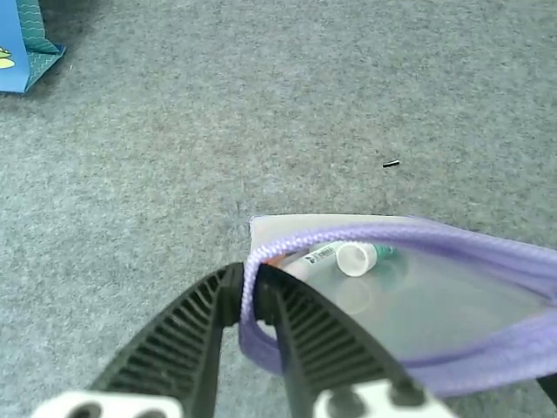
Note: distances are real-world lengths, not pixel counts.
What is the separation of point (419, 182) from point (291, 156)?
3.69 inches

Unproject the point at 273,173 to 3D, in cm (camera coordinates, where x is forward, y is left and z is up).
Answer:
(28.2, -0.3, 2.2)

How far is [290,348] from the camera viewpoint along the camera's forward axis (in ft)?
0.30

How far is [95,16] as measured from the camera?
299 mm

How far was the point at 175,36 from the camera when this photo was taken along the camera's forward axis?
0.980ft

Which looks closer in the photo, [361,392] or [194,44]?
[361,392]

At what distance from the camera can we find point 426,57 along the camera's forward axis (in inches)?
12.08

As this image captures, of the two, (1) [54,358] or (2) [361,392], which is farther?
(1) [54,358]

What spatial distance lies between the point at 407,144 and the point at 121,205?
20.9 cm

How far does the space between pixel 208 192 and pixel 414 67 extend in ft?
0.60

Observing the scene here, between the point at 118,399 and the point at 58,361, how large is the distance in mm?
208

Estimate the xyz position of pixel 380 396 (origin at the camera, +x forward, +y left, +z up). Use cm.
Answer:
(7.7, -2.1, -3.7)

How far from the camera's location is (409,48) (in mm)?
308

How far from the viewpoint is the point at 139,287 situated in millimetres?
260

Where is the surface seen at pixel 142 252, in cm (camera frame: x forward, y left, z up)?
(26.6, 8.6, -3.2)

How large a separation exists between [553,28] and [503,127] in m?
0.10

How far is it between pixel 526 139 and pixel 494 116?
2.9cm

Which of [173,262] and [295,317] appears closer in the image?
[295,317]

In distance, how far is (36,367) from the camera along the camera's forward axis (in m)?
0.25

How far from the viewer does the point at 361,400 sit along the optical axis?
0.08 metres

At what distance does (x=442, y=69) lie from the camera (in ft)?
1.00
